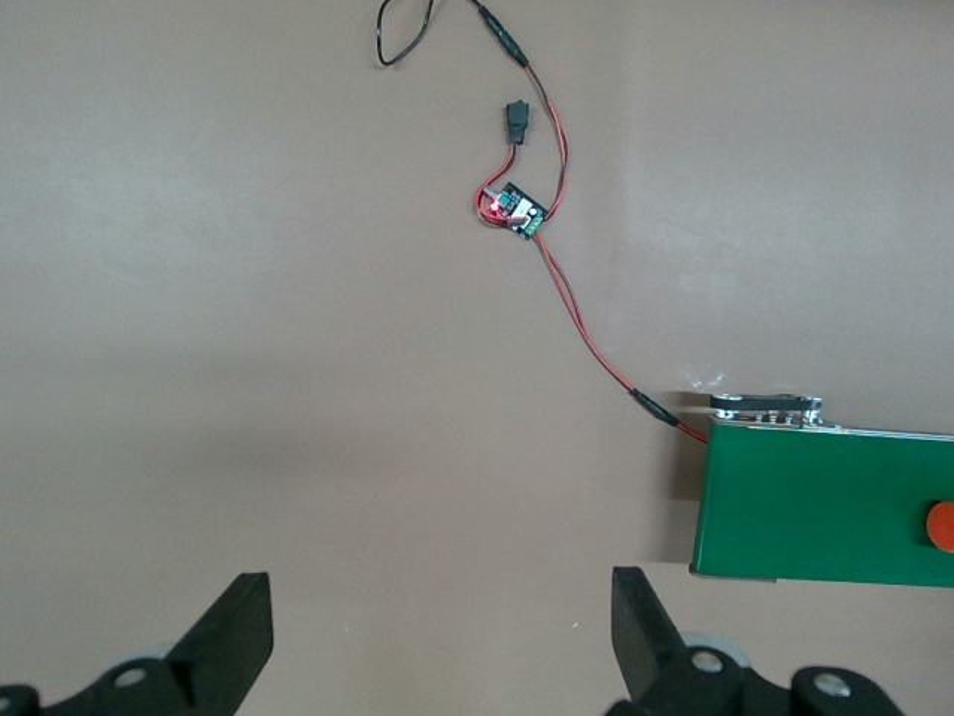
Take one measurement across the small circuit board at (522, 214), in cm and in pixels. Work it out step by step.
Actual span ≈ 5.2 cm
Edge pixels: (495, 194), (538, 226)
Apparent span = sqrt((538 - 495)^2 + (226 - 194)^2) = 54 px
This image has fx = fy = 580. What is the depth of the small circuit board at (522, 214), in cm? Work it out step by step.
Distance from the camera = focal length * actual span / apparent span = 580 * 5.2 / 54 = 55.9 cm
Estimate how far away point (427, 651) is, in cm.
63.7
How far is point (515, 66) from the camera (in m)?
0.56
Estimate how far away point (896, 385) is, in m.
0.61
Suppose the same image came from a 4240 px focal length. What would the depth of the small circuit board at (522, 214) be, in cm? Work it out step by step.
Distance from the camera = focal length * actual span / apparent span = 4240 * 5.2 / 54 = 408.3 cm
